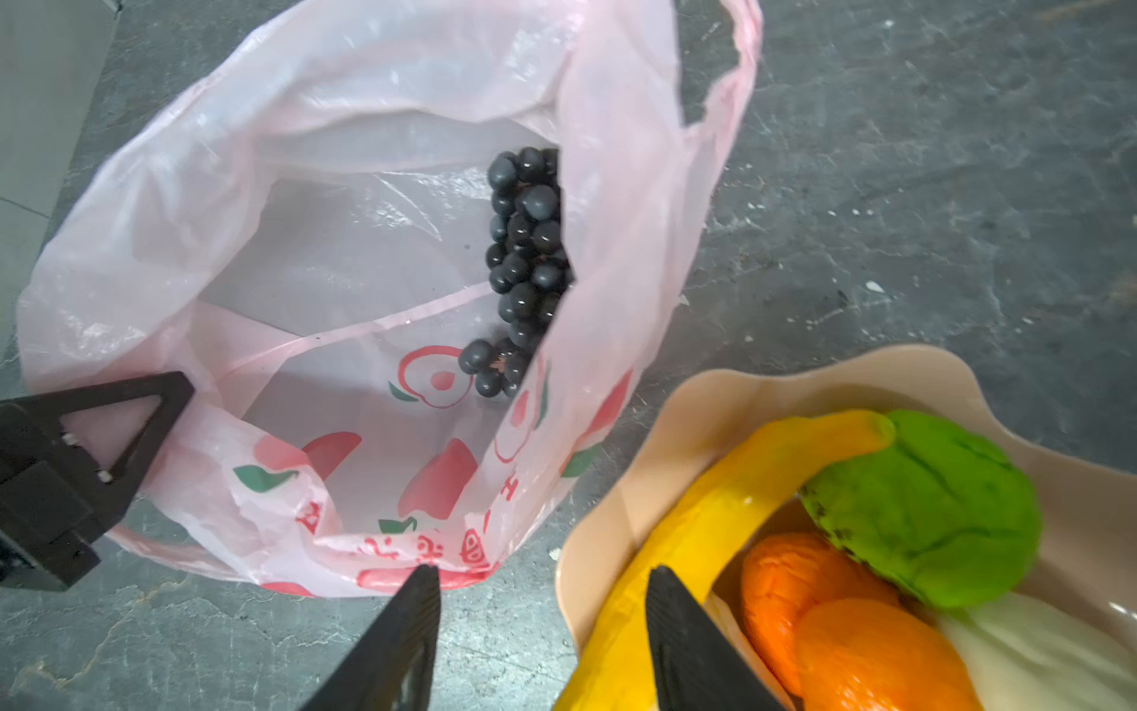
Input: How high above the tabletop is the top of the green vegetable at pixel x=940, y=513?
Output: It reaches 0.090 metres.
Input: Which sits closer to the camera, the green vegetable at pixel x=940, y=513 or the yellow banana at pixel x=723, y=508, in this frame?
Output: Closer: the green vegetable
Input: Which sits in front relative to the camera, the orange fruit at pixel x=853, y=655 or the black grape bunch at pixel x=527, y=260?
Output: The closer one is the orange fruit.
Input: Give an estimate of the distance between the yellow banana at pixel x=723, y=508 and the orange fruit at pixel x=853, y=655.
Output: It comes to 0.060 metres.
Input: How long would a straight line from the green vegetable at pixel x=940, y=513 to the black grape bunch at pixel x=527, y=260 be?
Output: Approximately 0.208 metres.
